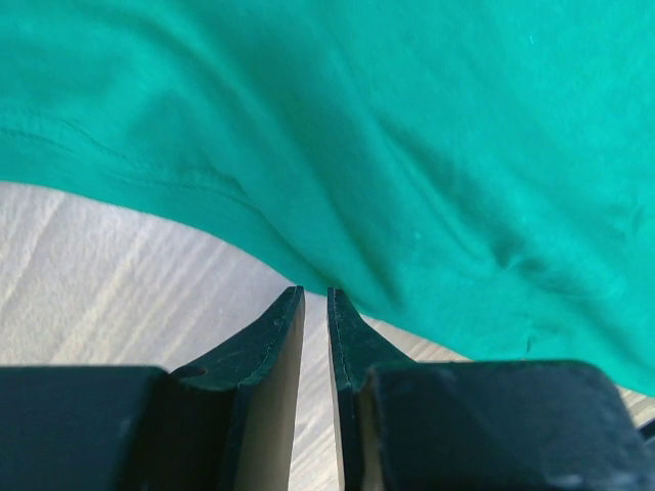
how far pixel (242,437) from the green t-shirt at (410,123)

Approx. 10 centimetres

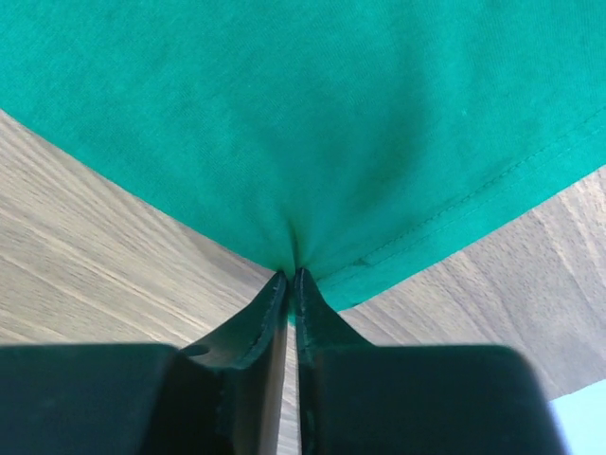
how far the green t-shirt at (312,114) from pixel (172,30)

Approx. 4 centimetres

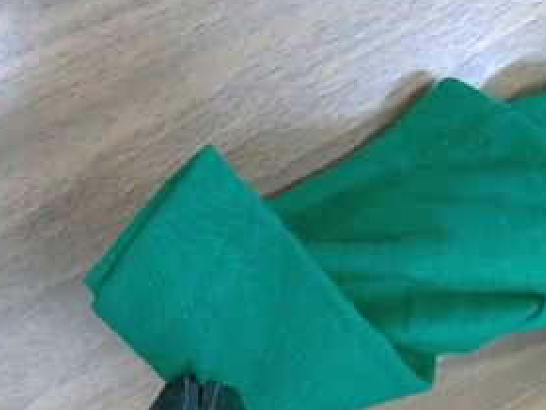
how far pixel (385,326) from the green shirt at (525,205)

Approx. 5 centimetres

